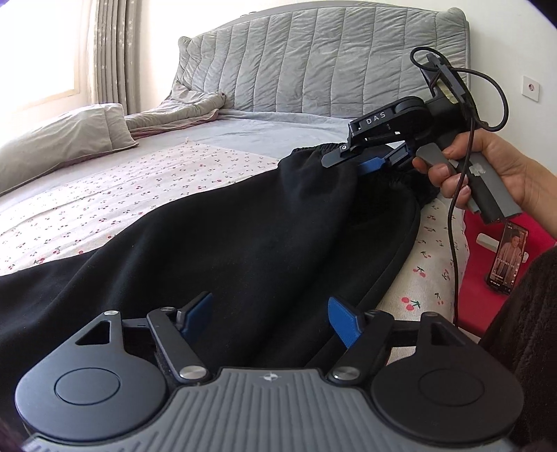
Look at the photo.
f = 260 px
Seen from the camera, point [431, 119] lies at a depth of 197 millimetres.
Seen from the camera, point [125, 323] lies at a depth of 86 millimetres.
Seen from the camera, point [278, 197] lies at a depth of 287 millimetres.
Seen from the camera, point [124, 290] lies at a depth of 159 millimetres.
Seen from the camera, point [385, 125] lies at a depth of 215 millimetres.
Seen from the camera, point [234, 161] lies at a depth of 543 millimetres.
